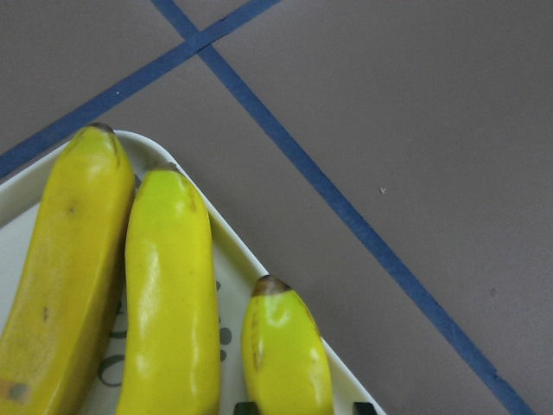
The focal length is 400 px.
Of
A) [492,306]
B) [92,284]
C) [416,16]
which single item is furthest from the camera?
[416,16]

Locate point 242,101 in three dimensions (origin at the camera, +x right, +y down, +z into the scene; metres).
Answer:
(-0.019, -0.058, 0.216)

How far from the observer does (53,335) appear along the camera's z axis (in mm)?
143

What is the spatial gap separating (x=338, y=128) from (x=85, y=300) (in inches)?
5.85

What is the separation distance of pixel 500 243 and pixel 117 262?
19.3cm

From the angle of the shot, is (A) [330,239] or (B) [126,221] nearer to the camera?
(B) [126,221]

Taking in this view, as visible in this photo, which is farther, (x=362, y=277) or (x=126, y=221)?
(x=362, y=277)

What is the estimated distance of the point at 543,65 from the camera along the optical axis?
0.821ft

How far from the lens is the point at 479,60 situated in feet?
0.800

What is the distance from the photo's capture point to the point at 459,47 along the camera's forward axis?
244mm

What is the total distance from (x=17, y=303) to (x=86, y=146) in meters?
0.065

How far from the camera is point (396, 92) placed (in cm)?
23.0

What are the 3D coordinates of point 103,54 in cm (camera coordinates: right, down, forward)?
(-9.1, -8.1, 21.1)

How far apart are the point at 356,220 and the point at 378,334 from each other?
0.189 ft

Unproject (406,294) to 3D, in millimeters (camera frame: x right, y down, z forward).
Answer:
(65, 43, 203)

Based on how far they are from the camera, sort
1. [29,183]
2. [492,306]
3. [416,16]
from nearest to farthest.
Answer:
[29,183] < [492,306] < [416,16]

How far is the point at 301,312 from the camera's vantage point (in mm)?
162

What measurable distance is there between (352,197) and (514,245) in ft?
0.305

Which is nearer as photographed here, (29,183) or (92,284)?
(92,284)

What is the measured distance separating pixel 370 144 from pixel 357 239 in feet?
0.177

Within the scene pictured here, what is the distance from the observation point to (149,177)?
171 millimetres

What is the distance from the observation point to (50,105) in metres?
0.200

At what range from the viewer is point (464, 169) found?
0.737ft
